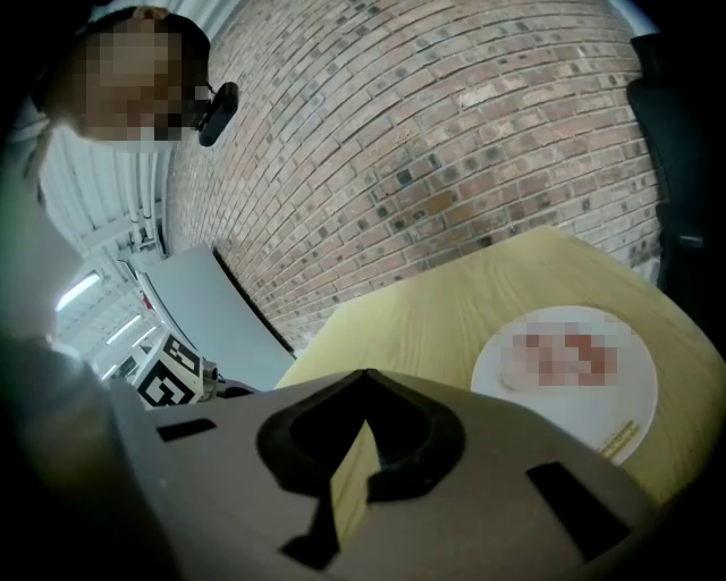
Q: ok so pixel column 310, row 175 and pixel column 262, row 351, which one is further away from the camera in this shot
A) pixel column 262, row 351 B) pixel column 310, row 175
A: A
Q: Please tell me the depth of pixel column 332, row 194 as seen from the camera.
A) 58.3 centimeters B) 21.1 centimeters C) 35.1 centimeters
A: A
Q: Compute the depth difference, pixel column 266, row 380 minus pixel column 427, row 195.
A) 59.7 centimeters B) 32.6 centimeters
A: A
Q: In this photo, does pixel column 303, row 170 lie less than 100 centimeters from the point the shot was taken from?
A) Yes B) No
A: A
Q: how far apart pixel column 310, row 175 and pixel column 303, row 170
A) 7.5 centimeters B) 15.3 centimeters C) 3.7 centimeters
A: C
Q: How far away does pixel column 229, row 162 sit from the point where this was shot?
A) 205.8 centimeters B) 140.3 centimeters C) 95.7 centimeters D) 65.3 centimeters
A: D
